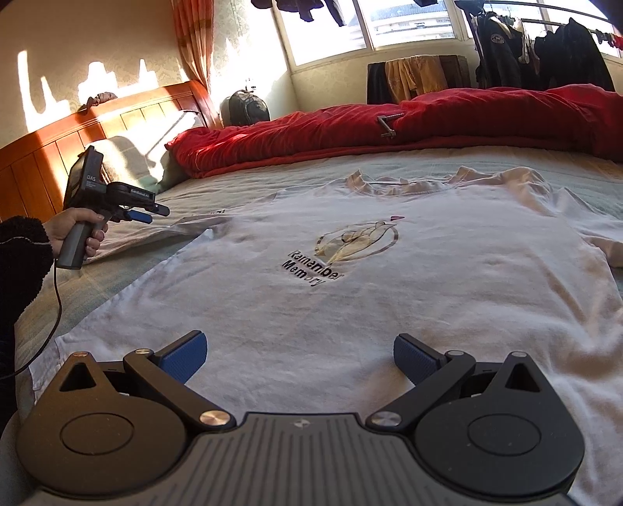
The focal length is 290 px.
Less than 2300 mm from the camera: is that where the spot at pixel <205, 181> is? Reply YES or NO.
YES
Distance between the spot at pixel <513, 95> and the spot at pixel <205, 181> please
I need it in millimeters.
1027 mm
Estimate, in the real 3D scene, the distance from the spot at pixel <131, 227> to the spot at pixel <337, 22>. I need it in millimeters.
2256 mm
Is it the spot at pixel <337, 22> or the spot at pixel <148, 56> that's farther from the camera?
The spot at pixel <337, 22>
